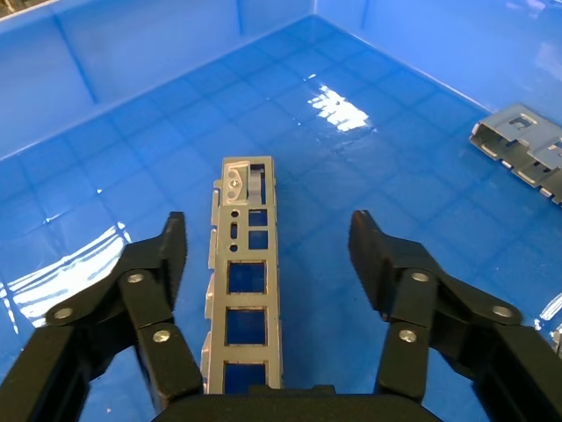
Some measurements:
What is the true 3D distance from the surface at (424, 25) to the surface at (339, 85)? approximately 6.7 cm
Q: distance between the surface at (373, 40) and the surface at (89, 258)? approximately 25.4 cm
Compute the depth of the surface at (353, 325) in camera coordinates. approximately 17.4 cm
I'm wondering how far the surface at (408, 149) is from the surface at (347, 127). approximately 3.9 cm
